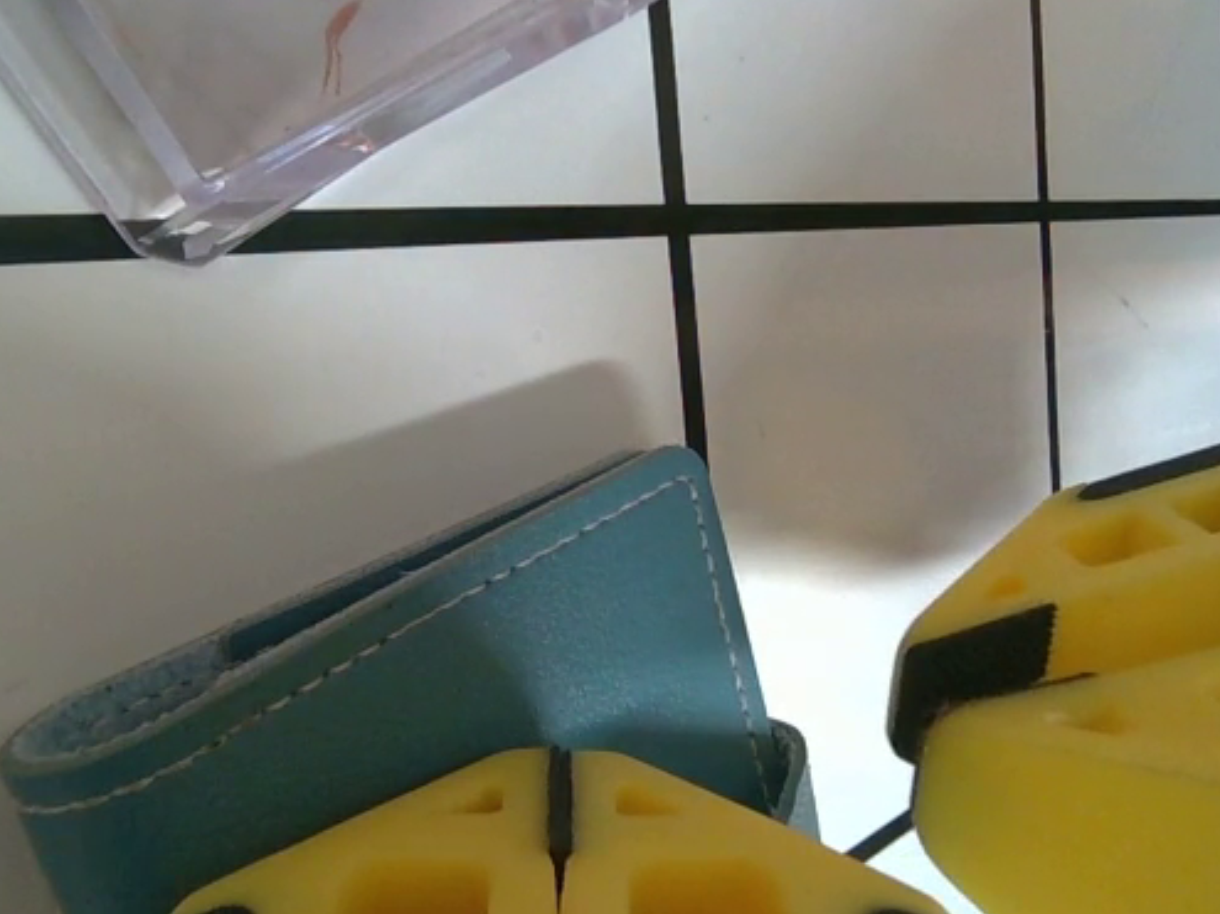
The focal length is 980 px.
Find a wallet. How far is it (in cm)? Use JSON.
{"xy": [568, 619], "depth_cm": 9.6}
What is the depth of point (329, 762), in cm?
8.0
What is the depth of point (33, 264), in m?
0.080
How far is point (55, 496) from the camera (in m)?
0.082
